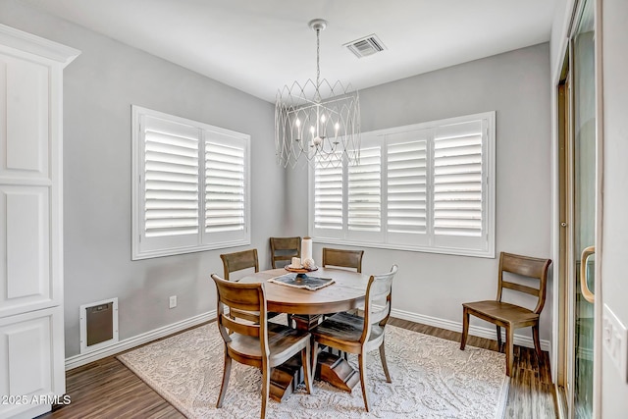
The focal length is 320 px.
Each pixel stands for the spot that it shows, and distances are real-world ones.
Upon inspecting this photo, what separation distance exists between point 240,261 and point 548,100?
3.23m

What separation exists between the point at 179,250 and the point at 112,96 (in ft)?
5.21

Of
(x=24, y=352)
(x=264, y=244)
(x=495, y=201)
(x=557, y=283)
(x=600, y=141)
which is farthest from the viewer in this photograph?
(x=264, y=244)

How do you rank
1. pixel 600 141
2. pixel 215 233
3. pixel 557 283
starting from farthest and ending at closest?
pixel 215 233, pixel 557 283, pixel 600 141

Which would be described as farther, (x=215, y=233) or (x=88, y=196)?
(x=215, y=233)

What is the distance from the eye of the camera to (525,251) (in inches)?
117

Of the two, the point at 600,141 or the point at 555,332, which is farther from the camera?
the point at 555,332

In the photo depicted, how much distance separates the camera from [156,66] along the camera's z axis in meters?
3.17

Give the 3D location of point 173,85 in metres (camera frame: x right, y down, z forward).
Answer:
(-1.47, -1.29, 3.32)

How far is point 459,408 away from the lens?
6.88 feet

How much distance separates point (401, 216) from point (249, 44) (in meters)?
2.39

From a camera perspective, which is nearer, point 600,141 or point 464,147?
point 600,141

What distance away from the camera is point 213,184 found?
3.71 metres

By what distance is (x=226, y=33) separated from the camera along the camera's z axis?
2.73 meters

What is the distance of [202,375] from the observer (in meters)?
2.50

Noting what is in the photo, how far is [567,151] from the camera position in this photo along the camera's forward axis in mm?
2264

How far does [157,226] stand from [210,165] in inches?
36.3

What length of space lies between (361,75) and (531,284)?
2726mm

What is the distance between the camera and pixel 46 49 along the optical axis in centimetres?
200

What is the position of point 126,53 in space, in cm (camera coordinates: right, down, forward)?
(-173, -144, 293)

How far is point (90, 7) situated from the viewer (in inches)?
93.7

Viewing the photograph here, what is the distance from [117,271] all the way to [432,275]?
3164mm

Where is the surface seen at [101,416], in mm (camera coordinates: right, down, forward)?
(-1365, 1330, 2039)
